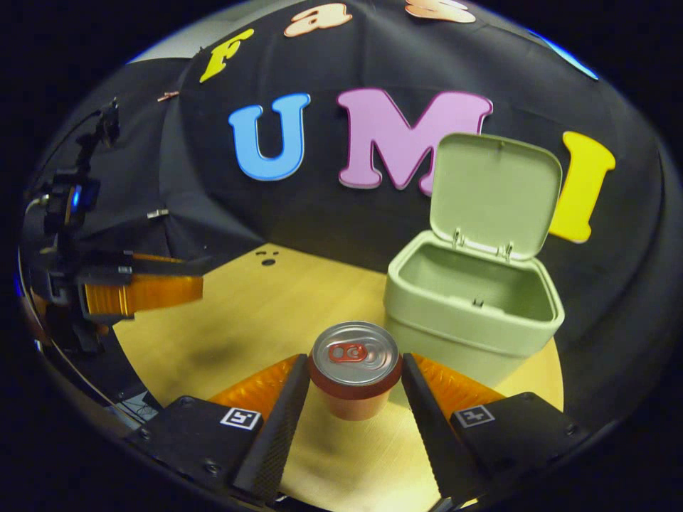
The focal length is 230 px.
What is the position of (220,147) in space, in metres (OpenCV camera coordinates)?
(-0.428, -0.431, 0.629)

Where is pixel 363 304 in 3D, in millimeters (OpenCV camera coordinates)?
(56, 143, 584)

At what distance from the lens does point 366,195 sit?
568 mm

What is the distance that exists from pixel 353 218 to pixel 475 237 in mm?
378

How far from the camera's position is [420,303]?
192 millimetres

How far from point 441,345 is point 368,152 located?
1.577ft

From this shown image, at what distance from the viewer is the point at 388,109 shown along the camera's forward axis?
395 millimetres

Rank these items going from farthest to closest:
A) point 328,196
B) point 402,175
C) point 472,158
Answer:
1. point 328,196
2. point 402,175
3. point 472,158

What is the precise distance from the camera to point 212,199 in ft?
2.736

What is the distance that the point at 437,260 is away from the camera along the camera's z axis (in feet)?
1.231

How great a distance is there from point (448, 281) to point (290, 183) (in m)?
0.538

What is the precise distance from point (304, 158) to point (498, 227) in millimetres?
522

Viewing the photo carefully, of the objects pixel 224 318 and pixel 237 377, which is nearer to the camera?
pixel 237 377

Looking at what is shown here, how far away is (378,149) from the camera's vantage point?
46.8cm

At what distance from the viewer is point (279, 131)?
0.539m

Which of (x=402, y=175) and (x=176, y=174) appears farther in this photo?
(x=176, y=174)

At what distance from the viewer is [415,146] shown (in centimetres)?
42.1

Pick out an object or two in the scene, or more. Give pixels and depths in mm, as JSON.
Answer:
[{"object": "pale green bin", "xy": [467, 320], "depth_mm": 168}, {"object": "wooden table", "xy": [254, 320], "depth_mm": 519}, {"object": "red pop can", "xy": [355, 370], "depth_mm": 110}]
